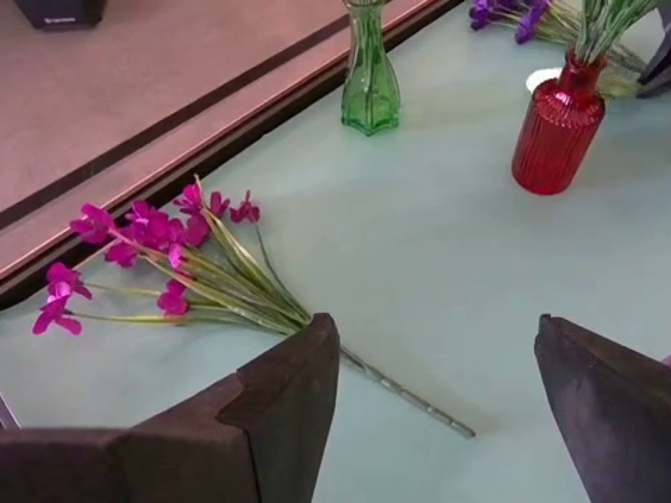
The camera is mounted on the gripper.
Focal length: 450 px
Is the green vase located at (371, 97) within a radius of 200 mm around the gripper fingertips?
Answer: No.
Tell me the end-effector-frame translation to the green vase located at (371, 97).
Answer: Left 40 mm, then up 51 mm, then forward 363 mm.
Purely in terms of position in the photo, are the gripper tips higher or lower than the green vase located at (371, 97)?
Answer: Lower.
